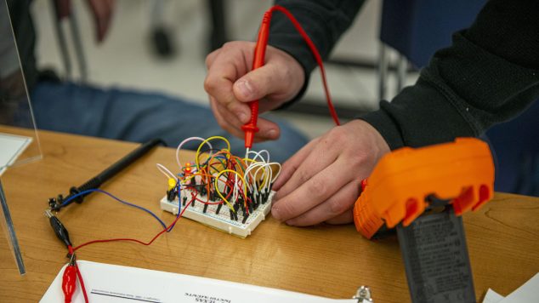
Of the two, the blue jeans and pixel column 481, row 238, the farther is the blue jeans.
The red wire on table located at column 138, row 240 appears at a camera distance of 28.8 inches.
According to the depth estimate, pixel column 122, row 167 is 32.2 inches from the camera.
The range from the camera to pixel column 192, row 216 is 29.4 inches.
